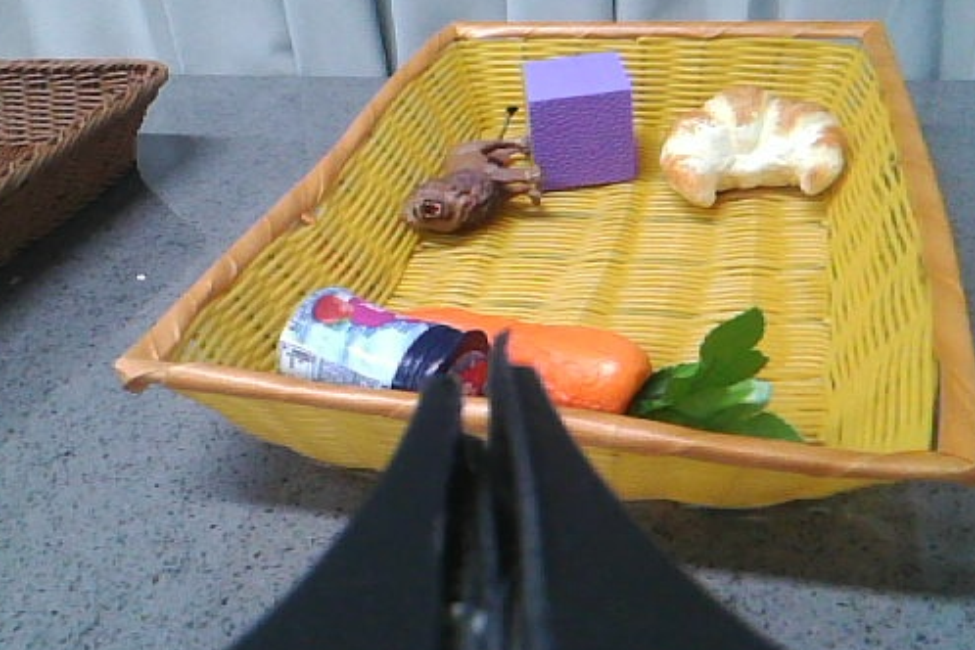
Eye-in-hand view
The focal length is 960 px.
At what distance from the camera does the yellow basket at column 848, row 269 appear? Somewhere near 445 mm.
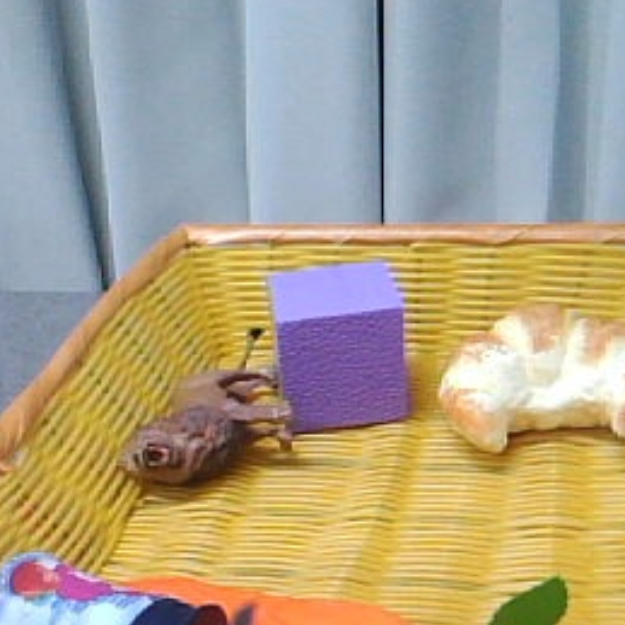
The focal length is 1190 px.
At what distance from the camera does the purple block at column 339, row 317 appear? Somewhere near 540 mm.
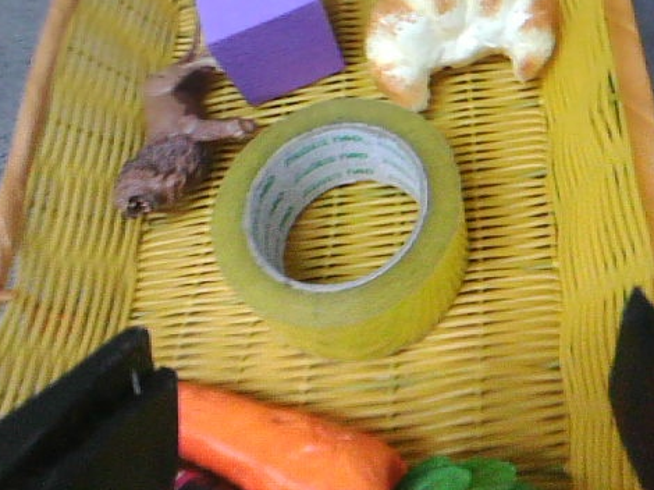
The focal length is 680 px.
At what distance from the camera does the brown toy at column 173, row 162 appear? Somewhere near 348 mm.
